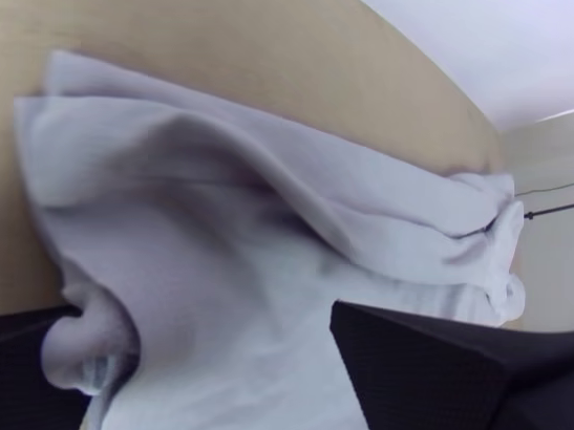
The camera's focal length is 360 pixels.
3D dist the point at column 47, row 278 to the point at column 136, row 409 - 0.051 m
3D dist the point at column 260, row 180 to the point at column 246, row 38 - 0.080 m
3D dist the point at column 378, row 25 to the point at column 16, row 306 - 0.342 m
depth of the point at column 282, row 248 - 0.151 m
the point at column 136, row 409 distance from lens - 0.097 m
